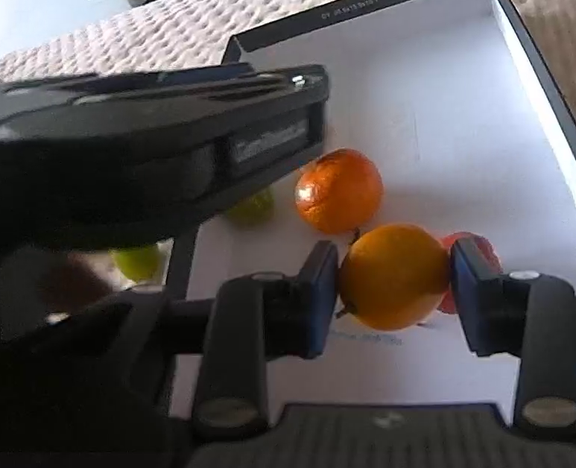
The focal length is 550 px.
1. Along the viewing direction, how far away is pixel (278, 98) in inches? Return JSON.
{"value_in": 4.8}
2. What is the depth value of pixel (463, 253) in inches? Return JSON.
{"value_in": 4.8}
3. Which one is more in the foreground, pixel (457, 66) or pixel (256, 107)? Return JSON.
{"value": "pixel (256, 107)"}
4. farther from camera: pixel (85, 212) or pixel (363, 110)? Return JSON.
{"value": "pixel (363, 110)"}
5. What depth does the camera see pixel (203, 229) at in inches? Return JSON.
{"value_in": 10.7}
